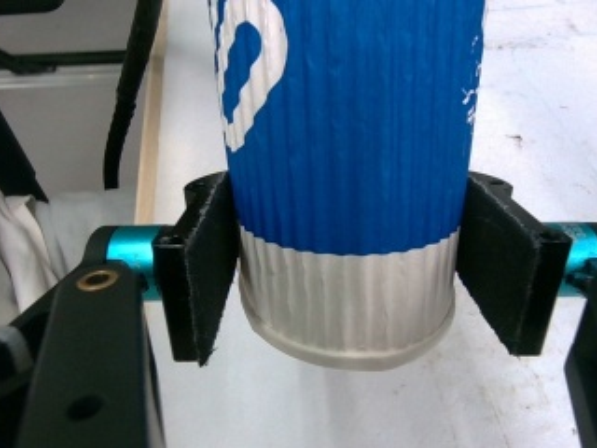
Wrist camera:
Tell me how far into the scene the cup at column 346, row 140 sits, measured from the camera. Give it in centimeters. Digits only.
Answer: 7.4
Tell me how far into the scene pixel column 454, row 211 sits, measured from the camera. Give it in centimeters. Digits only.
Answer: 8.9
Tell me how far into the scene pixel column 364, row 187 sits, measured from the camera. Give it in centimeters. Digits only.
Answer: 7.7
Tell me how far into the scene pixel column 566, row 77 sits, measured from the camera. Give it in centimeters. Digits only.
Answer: 33.0
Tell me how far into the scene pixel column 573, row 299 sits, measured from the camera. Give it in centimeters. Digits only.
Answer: 22.0
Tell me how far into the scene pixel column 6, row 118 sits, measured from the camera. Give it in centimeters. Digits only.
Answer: 120.8
